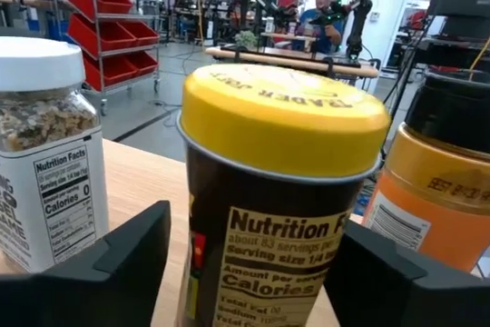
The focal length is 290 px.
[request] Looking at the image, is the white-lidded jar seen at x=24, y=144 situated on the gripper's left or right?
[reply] left
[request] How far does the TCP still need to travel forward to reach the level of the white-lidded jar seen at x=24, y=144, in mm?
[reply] about 10 mm
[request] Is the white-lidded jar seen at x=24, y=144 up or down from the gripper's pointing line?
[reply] up
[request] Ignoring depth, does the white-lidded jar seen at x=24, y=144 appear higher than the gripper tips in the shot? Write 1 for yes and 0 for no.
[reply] 1
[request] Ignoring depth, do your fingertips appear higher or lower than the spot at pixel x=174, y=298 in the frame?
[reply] higher
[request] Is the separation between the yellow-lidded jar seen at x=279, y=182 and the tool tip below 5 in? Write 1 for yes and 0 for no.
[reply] 1
